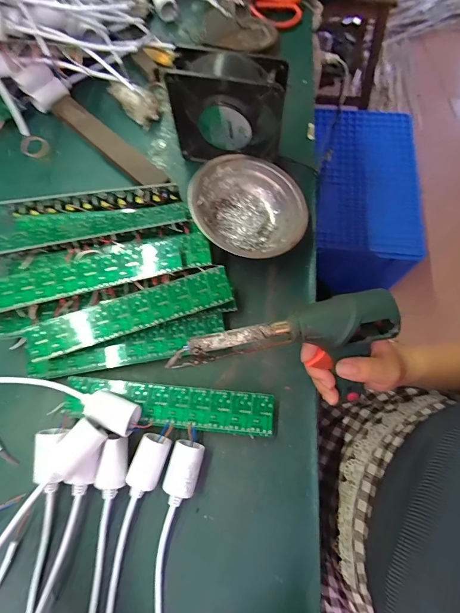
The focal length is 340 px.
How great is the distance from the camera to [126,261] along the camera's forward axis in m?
0.33

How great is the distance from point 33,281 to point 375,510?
0.42m

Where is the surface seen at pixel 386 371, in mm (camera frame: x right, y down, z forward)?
(142, 59, 308)

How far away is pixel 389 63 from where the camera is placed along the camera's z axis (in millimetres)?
1447

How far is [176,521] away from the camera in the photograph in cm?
31.0

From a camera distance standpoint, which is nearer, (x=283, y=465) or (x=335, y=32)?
(x=283, y=465)

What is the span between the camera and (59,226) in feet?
1.19

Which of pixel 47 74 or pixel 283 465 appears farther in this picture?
pixel 47 74

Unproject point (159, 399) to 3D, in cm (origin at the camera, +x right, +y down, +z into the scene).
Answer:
(-6.9, 9.1, 33.3)

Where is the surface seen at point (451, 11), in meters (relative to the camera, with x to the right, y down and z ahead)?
(0.984, -1.311, 1.500)

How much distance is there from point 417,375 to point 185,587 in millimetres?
309

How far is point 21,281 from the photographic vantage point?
13.05 inches

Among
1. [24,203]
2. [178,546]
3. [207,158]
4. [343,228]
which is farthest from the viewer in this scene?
[343,228]

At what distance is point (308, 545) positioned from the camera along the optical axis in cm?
31.1

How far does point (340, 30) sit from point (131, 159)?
1.41 metres

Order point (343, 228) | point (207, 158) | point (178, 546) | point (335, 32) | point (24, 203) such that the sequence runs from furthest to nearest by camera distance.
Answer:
point (335, 32) → point (343, 228) → point (207, 158) → point (24, 203) → point (178, 546)

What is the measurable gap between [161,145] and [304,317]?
0.32 metres

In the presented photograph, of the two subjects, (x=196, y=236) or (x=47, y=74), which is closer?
(x=196, y=236)

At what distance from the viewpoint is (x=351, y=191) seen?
38.69 inches

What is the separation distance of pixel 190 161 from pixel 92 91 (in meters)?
0.21

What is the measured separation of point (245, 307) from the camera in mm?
376

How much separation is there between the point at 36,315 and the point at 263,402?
0.24 m

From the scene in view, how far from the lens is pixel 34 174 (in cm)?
44.4
